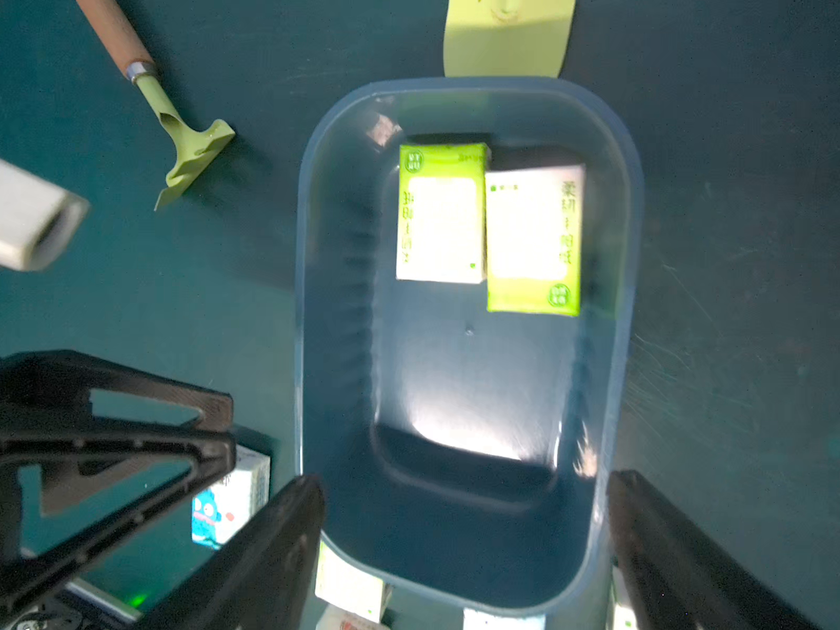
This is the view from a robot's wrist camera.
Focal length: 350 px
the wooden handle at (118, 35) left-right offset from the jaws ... left: 24.8 cm
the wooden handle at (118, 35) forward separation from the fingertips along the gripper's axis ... 24.1 cm
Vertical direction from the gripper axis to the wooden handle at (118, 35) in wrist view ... up
